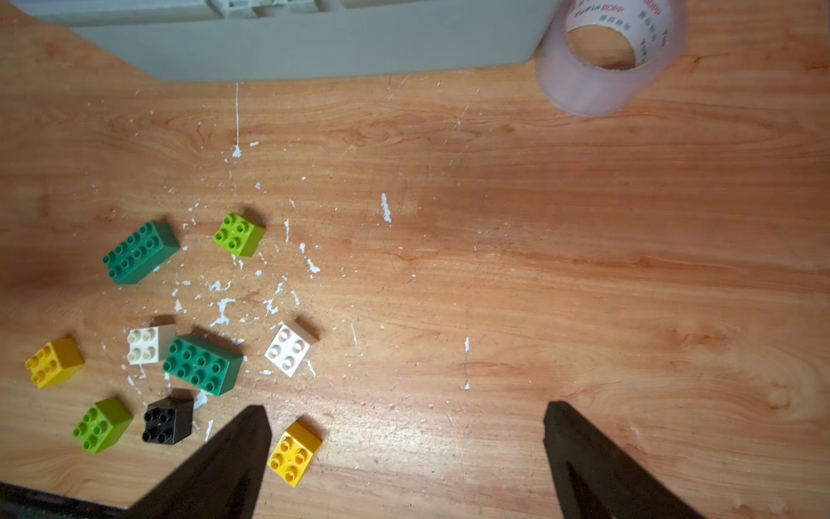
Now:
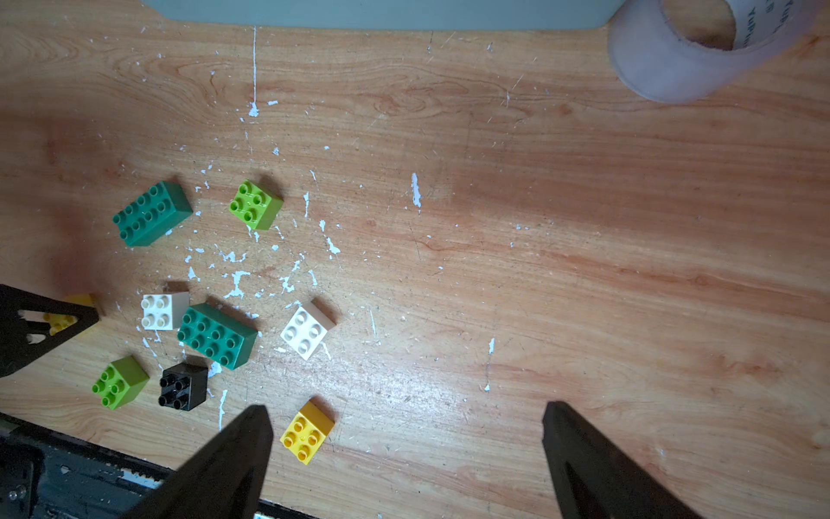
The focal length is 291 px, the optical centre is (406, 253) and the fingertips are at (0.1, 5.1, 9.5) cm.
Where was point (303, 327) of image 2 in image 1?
[286, 343]
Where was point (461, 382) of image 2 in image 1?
[442, 383]
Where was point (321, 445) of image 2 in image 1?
[309, 465]
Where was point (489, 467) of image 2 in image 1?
[476, 468]
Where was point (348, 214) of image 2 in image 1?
[325, 235]
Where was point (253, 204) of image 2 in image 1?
[237, 233]
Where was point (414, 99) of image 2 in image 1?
[378, 130]
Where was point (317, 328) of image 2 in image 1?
[300, 344]
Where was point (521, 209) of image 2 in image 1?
[480, 215]
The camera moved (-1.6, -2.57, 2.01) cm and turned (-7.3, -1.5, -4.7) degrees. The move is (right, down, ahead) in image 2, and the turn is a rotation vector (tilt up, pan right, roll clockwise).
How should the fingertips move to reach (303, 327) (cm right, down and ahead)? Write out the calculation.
Same point in image 1: (286, 343)
Lens distortion: small
Corrected for the turn = (286, 343) rotated by (7.3, 1.5, 4.7) degrees = (293, 294)
Parallax in y = 294 - 327 = -33 px
Pixels from centre = 294 - 253 = 41 px
Depth = (focal length * move down - pixels from centre * move ahead) / parallax = (291 * (-2.57) - 41 * 2.01) / (-33) = (-747.87 - 82.41) / (-33) = -830.28 / (-33) = 25.2 cm
Right of the camera: about -8.9 cm
Down from the camera: about 6.0 cm
From the fingertips = (right, down, depth) - fingertips = (-8.9, 6.0, 25.2) - (0.1, 5.1, 9.5) = (-9.0, 0.9, 15.7) cm
If I closed now, would that point be between the fingertips? no
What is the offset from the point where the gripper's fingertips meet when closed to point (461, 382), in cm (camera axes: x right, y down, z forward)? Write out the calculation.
Same point in image 1: (442, 383)
Lens distortion: small
Corrected for the turn = (442, 383) rotated by (7.3, 1.5, 4.7) degrees = (439, 344)
Parallax in y = 344 - 382 = -38 px
Pixels from centre = 344 - 253 = 91 px
Depth = (focal length * move down - pixels from centre * move ahead) / parallax = (291 * (-2.57) - 91 * 2.01) / (-38) = (-747.87 - 182.91) / (-38) = -930.78 / (-38) = 24.5 cm
Right of the camera: about 4.7 cm
Down from the camera: about 10.2 cm
From the fingertips = (right, down, depth) - fingertips = (4.7, 10.2, 24.5) - (0.1, 5.1, 9.5) = (4.6, 5.1, 15.0) cm
If I closed now, would that point be between the fingertips? no
